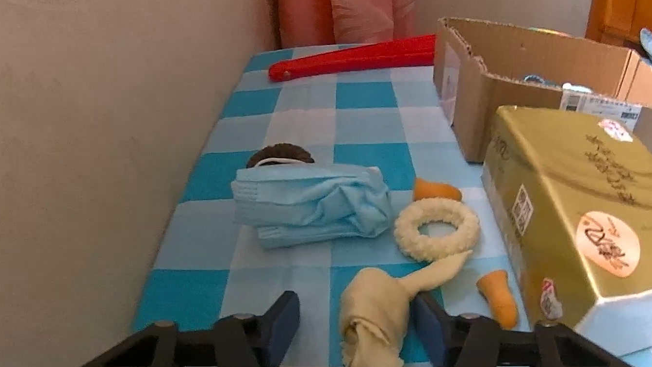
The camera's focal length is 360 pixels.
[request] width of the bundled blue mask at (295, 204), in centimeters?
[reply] Something like 4.2cm.
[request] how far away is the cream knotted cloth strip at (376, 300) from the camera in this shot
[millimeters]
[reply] Somewhere near 143mm.
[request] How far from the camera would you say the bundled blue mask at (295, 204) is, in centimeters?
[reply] Its depth is about 18.3cm.
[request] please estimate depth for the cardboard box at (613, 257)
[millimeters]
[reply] About 109mm from the camera.
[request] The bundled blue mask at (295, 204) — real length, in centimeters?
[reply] Probably 8.2cm.
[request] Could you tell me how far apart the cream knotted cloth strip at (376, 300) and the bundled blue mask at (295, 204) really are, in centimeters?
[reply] Somewhere around 6.9cm.
